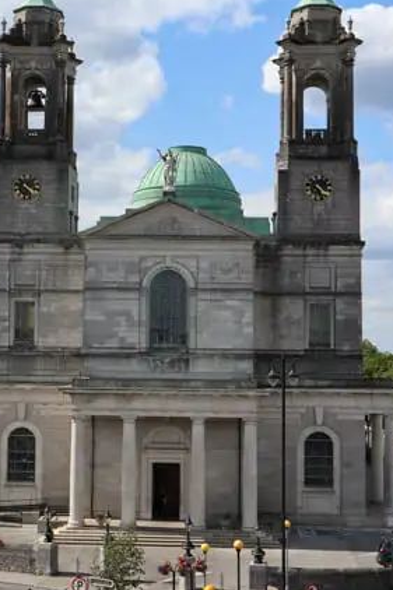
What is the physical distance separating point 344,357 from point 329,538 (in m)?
9.88

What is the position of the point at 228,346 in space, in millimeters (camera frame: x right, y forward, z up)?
(1593, 52556, -2531)

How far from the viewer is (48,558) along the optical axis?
41393 mm

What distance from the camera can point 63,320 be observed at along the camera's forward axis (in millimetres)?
55360

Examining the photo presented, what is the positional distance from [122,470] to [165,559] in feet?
22.7

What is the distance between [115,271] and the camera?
174 feet

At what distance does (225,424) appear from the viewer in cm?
5223

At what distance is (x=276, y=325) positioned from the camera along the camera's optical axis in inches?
2170

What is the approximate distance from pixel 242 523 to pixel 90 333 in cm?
1206

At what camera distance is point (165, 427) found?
5209cm

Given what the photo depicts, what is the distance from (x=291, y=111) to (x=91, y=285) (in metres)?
14.3

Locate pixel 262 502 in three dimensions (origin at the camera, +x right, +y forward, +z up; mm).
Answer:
(3270, 52799, -10338)

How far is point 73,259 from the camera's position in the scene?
55.5 metres

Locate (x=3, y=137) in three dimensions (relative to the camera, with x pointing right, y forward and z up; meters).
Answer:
(-10.37, 56.67, 8.45)

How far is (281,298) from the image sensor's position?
181 feet

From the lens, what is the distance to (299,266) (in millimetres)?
55170

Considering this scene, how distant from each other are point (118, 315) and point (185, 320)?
3.37 m

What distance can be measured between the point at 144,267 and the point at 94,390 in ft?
23.4
